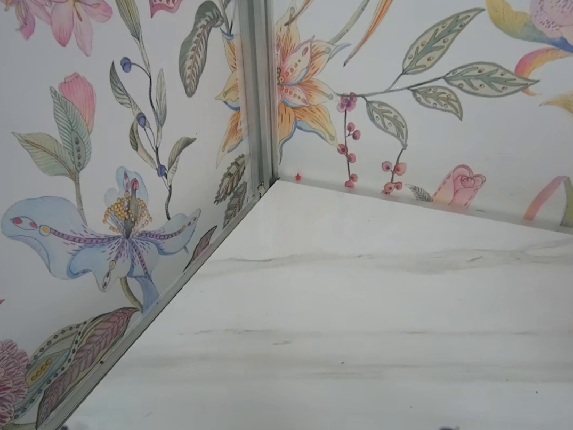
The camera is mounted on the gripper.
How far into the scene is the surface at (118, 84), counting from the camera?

It's about 12.9 inches away.

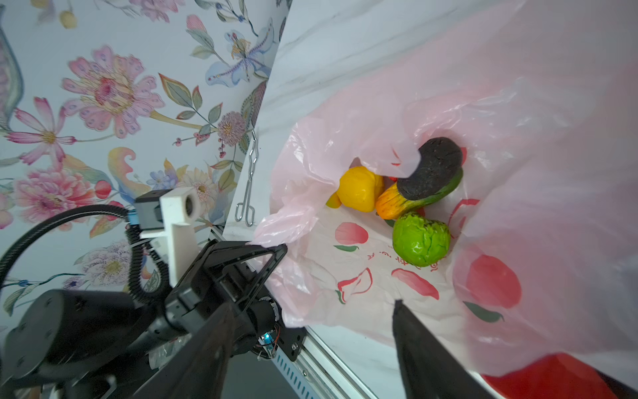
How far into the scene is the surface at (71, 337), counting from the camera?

It's about 6.9 inches away.

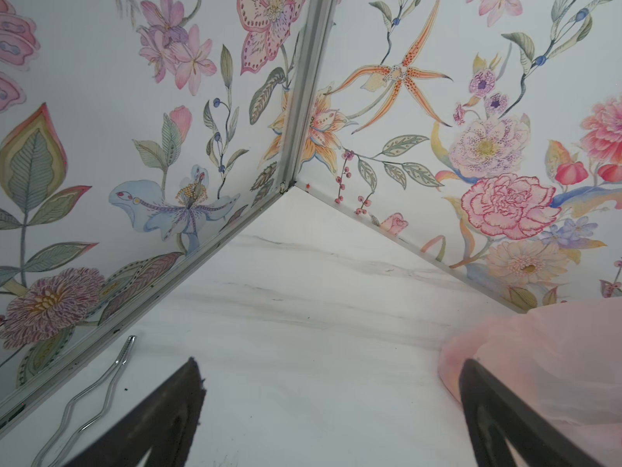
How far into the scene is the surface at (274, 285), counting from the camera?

It's about 16.3 inches away.

